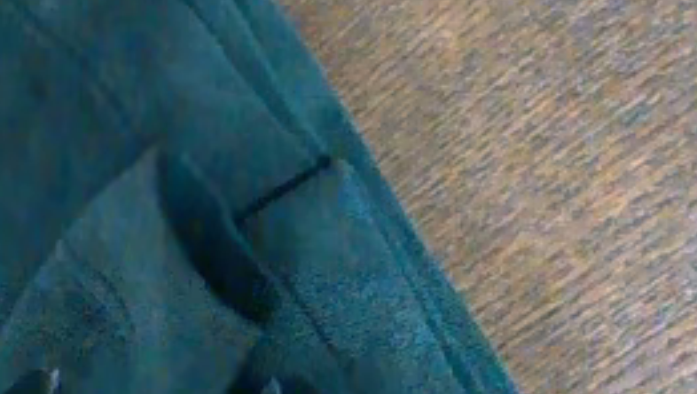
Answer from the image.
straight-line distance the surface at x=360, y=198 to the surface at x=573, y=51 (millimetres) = 38
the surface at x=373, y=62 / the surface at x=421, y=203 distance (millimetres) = 24
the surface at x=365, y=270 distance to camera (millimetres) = 126
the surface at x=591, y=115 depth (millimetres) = 133
